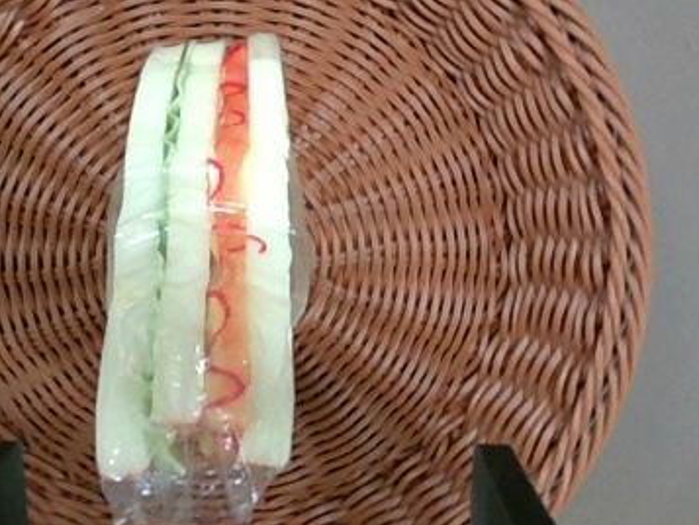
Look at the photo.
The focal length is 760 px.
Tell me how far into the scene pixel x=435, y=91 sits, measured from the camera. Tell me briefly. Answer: Somewhere near 28.7 centimetres.
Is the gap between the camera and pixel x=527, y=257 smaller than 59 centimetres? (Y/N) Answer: Y
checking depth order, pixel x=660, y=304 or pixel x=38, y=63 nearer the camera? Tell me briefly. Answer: Looks like pixel x=38, y=63.
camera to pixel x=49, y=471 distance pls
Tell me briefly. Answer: Looks like 29.4 centimetres.
